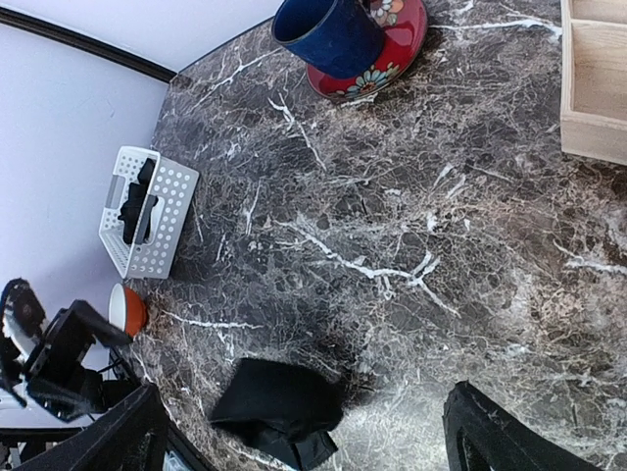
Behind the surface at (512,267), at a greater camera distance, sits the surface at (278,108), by 212 millimetres.
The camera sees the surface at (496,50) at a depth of 232 millimetres.
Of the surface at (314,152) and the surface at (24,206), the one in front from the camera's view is the surface at (314,152).
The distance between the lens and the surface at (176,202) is 518 millimetres.
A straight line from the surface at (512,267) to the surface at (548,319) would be 46 millimetres long.
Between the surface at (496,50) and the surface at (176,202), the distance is 486 millimetres.
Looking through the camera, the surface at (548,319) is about 184 millimetres away.
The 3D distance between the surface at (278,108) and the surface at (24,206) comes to 639 millimetres.
